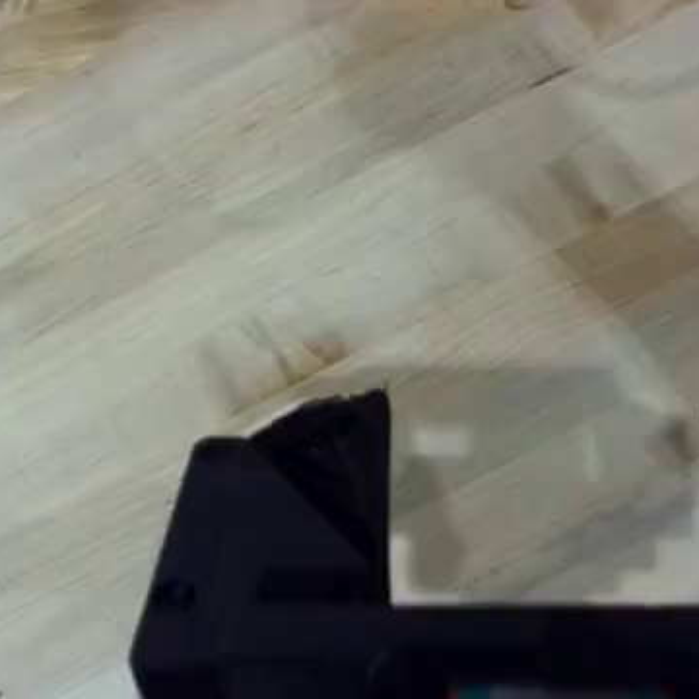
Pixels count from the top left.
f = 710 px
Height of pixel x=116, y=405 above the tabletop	0.0 cm
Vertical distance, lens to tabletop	39.0 cm
